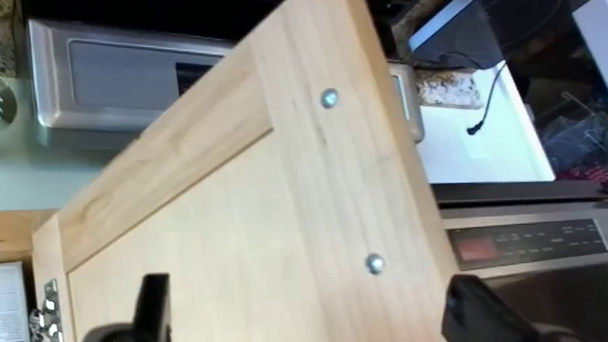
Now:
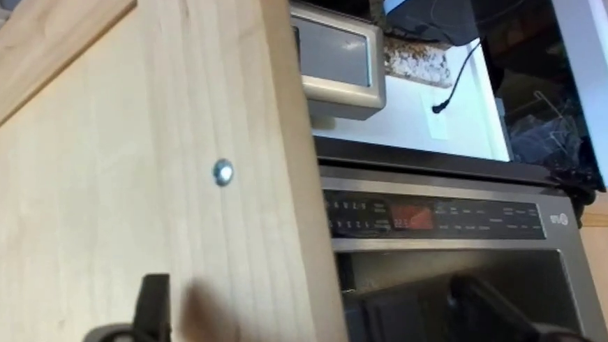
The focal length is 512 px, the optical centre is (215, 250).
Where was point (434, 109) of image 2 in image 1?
[469, 131]
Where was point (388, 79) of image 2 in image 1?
[422, 110]
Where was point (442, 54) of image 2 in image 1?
[470, 77]
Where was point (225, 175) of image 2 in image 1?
[377, 266]
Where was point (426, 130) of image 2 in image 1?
[463, 152]
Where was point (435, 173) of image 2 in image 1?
[492, 203]
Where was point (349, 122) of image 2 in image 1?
hidden
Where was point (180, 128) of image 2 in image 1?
[328, 229]
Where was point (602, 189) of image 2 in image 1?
out of view
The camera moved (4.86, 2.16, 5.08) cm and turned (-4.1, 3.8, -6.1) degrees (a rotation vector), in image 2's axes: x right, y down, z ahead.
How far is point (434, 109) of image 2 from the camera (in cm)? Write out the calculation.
Match in image 1: (469, 131)
Lens distortion: small
With the camera's turn undone = (469, 131) rotated by (4.1, -3.8, 6.1) degrees = (445, 122)
Parallax in y = 122 - 109 = 13 px
Pixels from centre = 122 - 250 = -128 px
Depth = (focal length * move down - pixels from centre * move ahead) / parallax = (512 * 2.16 - (-128) * 5.08) / 13 = (1105.92 - (-650.24)) / 13 = 1756.16 / 13 = 135.1 cm
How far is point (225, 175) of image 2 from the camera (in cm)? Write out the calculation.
Match in image 1: (377, 266)
Lens distortion: small
With the camera's turn undone = (377, 266) rotated by (4.1, -3.8, 6.1) degrees = (340, 244)
Parallax in x = 340 - 225 = 115 px
Pixels from centre = 340 - 215 = 125 px
Depth = (focal length * move right - pixels from centre * move ahead) / parallax = (512 * 4.86 - 125 * 5.08) / 115 = (2488.32 - 635) / 115 = 1853.32 / 115 = 16.1 cm
